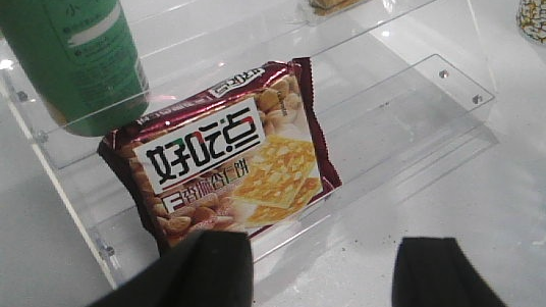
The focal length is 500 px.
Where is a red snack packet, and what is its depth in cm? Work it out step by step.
Location: (231, 159)
Endpoints: (137, 203), (317, 123)
Apparent size = √((317 - 137)² + (203 - 123)²) = 197 px
Physical size ≈ 13.2 cm
Distance = focal length × physical size / apparent size = 500 × 13.2 / 197 = 33.5 cm
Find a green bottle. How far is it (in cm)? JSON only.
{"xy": [64, 27], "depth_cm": 26.7}
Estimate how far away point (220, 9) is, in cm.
58.4
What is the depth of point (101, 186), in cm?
42.4
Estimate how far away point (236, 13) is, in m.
0.58
